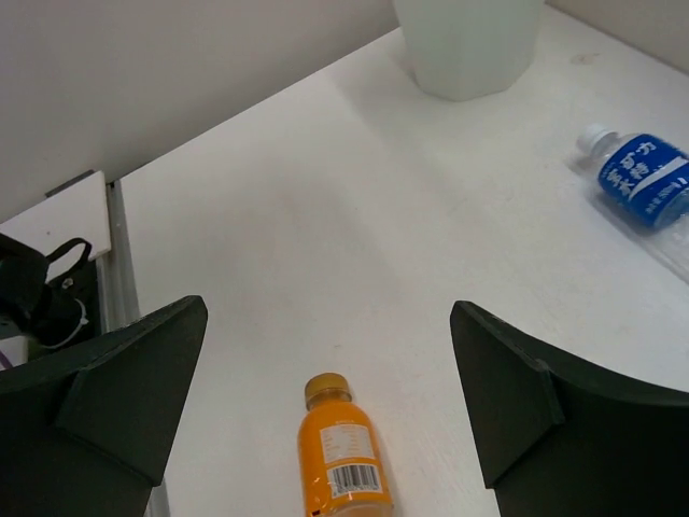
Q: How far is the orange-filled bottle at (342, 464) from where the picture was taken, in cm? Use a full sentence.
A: The orange-filled bottle at (342, 464) is at a depth of 29.4 cm.
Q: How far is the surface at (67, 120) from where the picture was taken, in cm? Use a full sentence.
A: The surface at (67, 120) is at a depth of 62.8 cm.
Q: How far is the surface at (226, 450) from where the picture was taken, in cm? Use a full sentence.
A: The surface at (226, 450) is at a depth of 39.5 cm.
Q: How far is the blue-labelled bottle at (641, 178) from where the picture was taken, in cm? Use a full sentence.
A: The blue-labelled bottle at (641, 178) is at a depth of 36.4 cm.
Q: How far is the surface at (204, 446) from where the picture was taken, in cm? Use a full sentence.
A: The surface at (204, 446) is at a depth of 40.4 cm.
